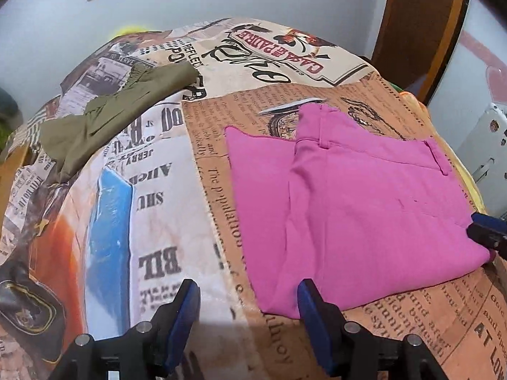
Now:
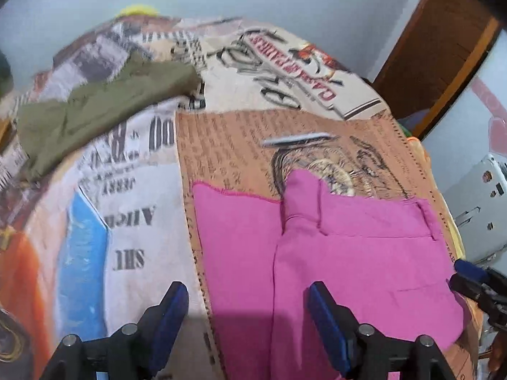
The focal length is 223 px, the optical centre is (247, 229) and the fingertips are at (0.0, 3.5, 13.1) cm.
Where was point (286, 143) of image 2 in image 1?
[281, 109]
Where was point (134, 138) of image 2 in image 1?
[149, 126]
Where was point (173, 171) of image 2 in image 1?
[184, 140]
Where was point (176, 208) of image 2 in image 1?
[188, 162]
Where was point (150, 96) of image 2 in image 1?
[156, 95]
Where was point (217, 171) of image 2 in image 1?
[221, 135]
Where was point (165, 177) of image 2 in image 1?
[178, 144]
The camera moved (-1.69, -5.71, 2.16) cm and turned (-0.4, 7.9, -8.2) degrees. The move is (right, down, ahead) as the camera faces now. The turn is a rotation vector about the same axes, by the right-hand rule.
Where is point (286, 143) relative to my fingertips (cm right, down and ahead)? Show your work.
In image 1: (281, 109)
Lens distortion: too large to triangulate
Estimated depth ≈ 26.5 cm
Right of the camera ≈ 4.9 cm
Down from the camera ≈ -10.9 cm
From the fingertips = (right, down, depth) − fingertips = (4.9, -10.9, 26.5) − (0.0, 3.5, 13.1) = (4.9, -14.4, 13.4) cm
Between the fingers? no
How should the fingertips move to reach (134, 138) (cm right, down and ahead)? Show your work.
In image 1: (149, 126)
Lens distortion: too large to triangulate
Estimated depth ≈ 21.5 cm
Right of the camera ≈ -12.9 cm
Down from the camera ≈ -10.3 cm
From the fingertips = (right, down, depth) − fingertips = (-12.9, -10.3, 21.5) − (0.0, 3.5, 13.1) = (-12.9, -13.8, 8.4) cm
Between the fingers? no
